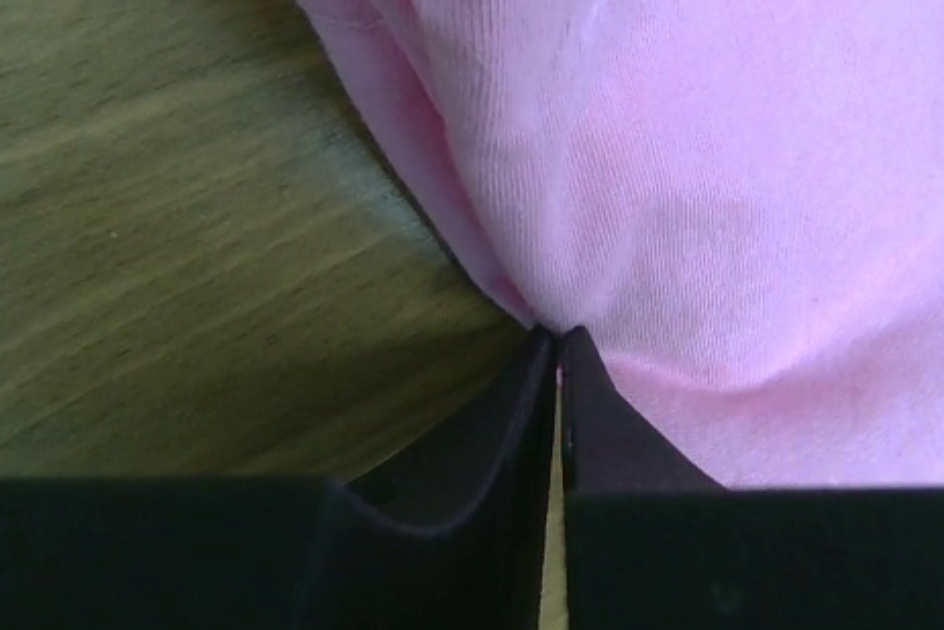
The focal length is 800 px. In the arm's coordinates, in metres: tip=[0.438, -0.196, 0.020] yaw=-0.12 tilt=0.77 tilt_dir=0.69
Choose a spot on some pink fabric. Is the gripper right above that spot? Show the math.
Pink fabric: at (802, 68)
Going straight down, the gripper lands at: (543, 334)
Gap right in the image ≈ 0.045 m
Gap up in the image ≈ 0.049 m
Image right, in the arm's axes = (cos(yaw), sin(yaw)) = (cos(-0.12), sin(-0.12)) = (0.993, -0.120)
Image up, in the arm's axes = (-sin(yaw), cos(yaw)) = (0.120, 0.993)
Move = gap right · image right + gap up · image up = 0.045 · (0.993, -0.120) + 0.049 · (0.120, 0.993) = (0.051, 0.043) m
Target = tip + move = (0.438, -0.196) + (0.051, 0.043) = (0.489, -0.153) m
Length of the move = √(0.051² + 0.043²) = 0.067 m
Lined up (within 0.02 m)? 0.067 ≥ 0.02, so no
